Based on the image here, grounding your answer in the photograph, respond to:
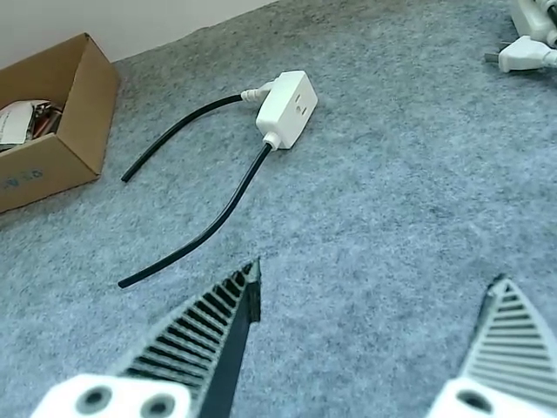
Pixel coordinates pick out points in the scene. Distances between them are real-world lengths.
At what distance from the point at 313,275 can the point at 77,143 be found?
0.265 m

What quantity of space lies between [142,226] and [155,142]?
0.104m

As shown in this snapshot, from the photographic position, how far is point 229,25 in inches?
19.75

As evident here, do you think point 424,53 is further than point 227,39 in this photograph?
No

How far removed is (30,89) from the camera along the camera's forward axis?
48.7 cm

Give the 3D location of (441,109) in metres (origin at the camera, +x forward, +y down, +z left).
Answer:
(0.286, -0.074, -0.116)

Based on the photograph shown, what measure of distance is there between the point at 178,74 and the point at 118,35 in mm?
116

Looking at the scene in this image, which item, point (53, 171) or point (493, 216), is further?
point (53, 171)

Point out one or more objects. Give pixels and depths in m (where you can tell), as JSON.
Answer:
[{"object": "open cardboard box", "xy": [52, 131]}, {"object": "white outlet socket", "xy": [287, 106], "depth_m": 0.298}]

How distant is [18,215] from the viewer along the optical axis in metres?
0.396

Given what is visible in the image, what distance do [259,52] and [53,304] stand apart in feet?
1.023

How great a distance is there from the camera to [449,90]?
29.5cm

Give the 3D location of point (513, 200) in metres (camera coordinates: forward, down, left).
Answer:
(0.222, -0.006, -0.131)

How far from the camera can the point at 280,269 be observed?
24.7cm

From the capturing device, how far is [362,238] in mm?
240

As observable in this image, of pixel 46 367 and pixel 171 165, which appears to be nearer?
pixel 46 367

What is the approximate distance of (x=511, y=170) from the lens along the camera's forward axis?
0.234m

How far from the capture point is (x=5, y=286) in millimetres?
330
